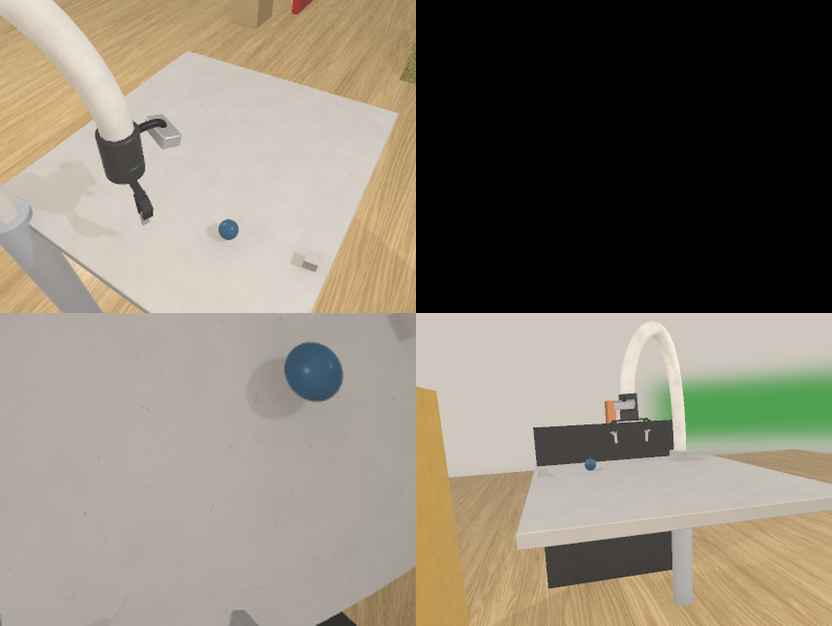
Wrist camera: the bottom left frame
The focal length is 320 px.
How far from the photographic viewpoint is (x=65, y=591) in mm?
192

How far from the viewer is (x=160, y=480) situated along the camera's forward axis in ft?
0.665

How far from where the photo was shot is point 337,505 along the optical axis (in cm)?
23.9

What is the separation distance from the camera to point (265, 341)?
0.214 metres

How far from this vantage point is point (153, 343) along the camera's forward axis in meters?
0.195

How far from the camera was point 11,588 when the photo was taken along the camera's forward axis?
18.1 centimetres

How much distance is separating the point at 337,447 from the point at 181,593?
0.529 feet

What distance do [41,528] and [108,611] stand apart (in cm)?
7.7

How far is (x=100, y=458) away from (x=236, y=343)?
0.120m

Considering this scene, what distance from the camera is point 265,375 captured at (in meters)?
0.215

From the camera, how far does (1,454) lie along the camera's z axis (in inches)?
6.86

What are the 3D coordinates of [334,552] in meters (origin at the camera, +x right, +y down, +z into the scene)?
(0.107, 0.062, 0.243)

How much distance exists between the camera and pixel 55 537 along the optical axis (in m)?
0.188

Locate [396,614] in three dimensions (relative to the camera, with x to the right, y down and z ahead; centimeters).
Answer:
(92.1, 58.4, 120.6)

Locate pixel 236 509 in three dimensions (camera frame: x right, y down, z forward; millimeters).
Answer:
(19, 26, 217)
